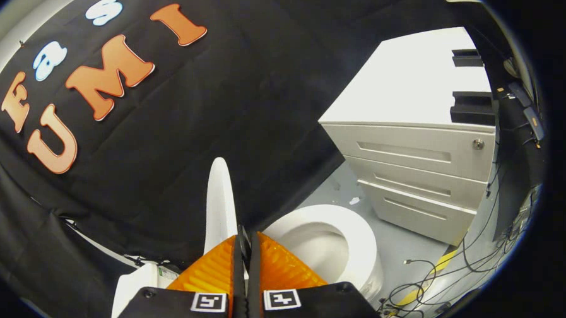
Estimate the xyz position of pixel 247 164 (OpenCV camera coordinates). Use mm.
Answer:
(-196, 35, 1143)

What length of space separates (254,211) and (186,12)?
1430 mm

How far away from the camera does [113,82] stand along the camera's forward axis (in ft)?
2.181

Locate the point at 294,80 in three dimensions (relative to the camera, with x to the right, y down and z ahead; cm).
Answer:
(8.5, -52.3, 113.1)

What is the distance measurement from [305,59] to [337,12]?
1.617 feet

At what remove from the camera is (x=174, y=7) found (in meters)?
0.698

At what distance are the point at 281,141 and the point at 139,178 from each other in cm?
82.9

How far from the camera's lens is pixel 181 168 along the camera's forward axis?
3.126 ft

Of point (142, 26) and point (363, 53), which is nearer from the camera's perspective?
point (142, 26)

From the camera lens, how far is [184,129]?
35.72 inches

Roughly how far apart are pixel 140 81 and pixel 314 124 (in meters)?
1.037

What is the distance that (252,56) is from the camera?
38.64 inches

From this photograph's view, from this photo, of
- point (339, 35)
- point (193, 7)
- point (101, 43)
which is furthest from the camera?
point (339, 35)

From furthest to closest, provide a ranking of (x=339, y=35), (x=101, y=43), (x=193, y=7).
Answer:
(x=339, y=35) > (x=193, y=7) > (x=101, y=43)

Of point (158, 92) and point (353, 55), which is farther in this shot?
point (353, 55)

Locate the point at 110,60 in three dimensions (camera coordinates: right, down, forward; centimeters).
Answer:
(-80.3, -55.7, 62.1)

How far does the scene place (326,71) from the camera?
119.2 cm

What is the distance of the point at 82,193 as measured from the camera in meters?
0.697

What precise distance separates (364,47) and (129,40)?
146.0cm

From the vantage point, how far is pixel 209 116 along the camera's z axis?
37.61 inches

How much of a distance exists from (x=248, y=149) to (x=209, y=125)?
0.272 metres

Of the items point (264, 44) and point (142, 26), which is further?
point (264, 44)

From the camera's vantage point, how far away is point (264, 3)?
0.870 meters
